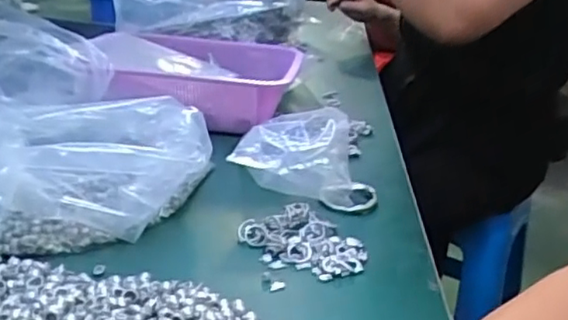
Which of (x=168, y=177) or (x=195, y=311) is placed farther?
(x=168, y=177)

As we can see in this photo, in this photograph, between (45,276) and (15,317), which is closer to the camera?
(15,317)

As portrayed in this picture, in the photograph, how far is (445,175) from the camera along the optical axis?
3.620 ft

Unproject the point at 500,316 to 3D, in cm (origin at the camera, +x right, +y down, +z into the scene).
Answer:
(12.4, 8.9, 34.6)

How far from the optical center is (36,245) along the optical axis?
1.666 ft

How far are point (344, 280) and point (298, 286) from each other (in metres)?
0.039

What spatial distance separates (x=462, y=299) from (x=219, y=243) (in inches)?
34.63

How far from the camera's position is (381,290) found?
504mm

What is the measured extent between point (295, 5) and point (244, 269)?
0.543m

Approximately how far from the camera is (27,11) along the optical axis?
1.345 meters

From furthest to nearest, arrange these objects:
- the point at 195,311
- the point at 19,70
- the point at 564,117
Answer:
the point at 564,117, the point at 19,70, the point at 195,311

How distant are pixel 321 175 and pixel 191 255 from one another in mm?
169

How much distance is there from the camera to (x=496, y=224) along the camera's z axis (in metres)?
1.214

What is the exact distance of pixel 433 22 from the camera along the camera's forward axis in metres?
0.940

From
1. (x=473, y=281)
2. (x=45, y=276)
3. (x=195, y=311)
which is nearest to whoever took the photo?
(x=195, y=311)

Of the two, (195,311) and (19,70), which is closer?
(195,311)

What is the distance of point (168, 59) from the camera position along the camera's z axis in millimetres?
877

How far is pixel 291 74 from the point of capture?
0.752 metres

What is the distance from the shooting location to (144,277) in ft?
1.526

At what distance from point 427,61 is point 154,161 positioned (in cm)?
59.7

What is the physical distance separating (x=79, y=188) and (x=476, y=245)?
92.6 cm

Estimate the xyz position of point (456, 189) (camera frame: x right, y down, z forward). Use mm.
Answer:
(315, 53, 1111)

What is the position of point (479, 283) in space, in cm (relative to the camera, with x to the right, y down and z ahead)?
(40.8, 25.8, 126.7)
